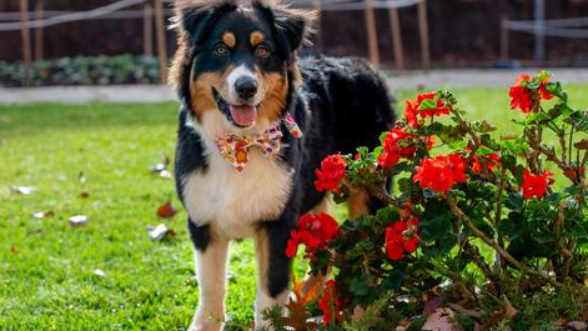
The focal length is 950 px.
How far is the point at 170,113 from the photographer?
11.0m

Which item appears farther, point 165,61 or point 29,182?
point 165,61

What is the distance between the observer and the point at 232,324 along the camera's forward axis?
167 inches

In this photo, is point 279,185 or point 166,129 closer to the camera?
point 279,185

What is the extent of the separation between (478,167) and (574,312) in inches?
24.0

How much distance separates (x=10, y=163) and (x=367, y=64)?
156 inches

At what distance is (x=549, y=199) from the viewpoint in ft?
11.3

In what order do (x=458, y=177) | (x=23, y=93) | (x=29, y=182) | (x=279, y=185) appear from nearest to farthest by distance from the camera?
(x=458, y=177) < (x=279, y=185) < (x=29, y=182) < (x=23, y=93)

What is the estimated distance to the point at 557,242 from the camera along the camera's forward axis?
3.44 meters

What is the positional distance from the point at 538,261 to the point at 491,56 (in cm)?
2256

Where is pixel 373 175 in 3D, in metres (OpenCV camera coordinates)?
(0.30, 0.04, 3.57)

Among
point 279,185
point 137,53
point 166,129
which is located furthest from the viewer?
point 137,53

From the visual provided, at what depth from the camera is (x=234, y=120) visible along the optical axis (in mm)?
3815

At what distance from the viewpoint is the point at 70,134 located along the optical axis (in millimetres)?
9337

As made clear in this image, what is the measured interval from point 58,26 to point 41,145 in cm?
1097

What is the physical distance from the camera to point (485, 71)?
826 inches

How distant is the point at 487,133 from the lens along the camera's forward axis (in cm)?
362

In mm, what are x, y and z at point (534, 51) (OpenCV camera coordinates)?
(6598, -3117, 26339)

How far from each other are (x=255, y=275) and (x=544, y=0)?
23855 mm

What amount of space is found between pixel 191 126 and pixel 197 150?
12 centimetres

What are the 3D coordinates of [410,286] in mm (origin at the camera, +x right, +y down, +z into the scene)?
(437, 457, 3624)

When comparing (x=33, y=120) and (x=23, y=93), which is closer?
(x=33, y=120)

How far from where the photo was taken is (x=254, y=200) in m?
3.85
